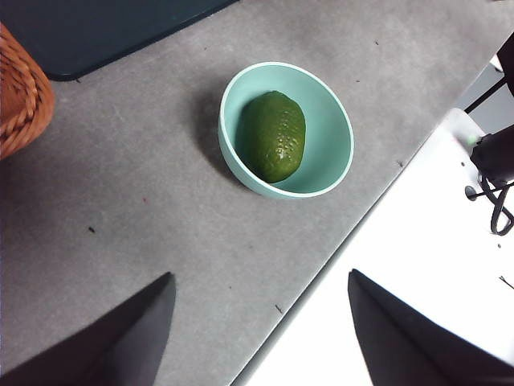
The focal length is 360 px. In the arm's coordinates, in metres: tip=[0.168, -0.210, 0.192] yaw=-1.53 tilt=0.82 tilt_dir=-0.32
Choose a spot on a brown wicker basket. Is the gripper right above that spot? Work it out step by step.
Brown wicker basket: at (27, 100)
Spot straight below the gripper: (182, 318)
Offset right in the image: about -0.112 m
Offset up in the image: about 0.114 m
Image right, in the arm's axes = (cos(yaw), sin(yaw)) = (cos(-1.53), sin(-1.53)) = (0.041, -0.999)
Image up, in the arm's axes = (-sin(yaw), cos(yaw)) = (0.999, 0.041)
Move = offset right * image right + offset up * image up = -0.112 * (0.041, -0.999) + 0.114 * (0.999, 0.041) = (0.109, 0.117) m
Target = tip + move = (0.168, -0.210) + (0.109, 0.117) = (0.277, -0.093) m
Distance to move = sqrt(0.109^2 + 0.117^2) = 0.160 m
Lined up (within 0.02 m)? 0.160 >= 0.02, so no
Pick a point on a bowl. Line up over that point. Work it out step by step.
Bowl: at (324, 168)
Spot straight below the gripper: (182, 318)
Offset right in the image: about 0.109 m
Offset up in the image: about 0.127 m
Image right, in the arm's axes = (cos(yaw), sin(yaw)) = (cos(-1.53), sin(-1.53)) = (0.041, -0.999)
Image up, in the arm's axes = (-sin(yaw), cos(yaw)) = (0.999, 0.041)
Move = offset right * image right + offset up * image up = 0.109 * (0.041, -0.999) + 0.127 * (0.999, 0.041) = (0.131, -0.104) m
Target = tip + move = (0.168, -0.210) + (0.131, -0.104) = (0.299, -0.314) m
Distance to move = sqrt(0.131^2 + (-0.104)^2) = 0.167 m
Lined up before moving (within 0.02 m)? 0.167 >= 0.02, so no
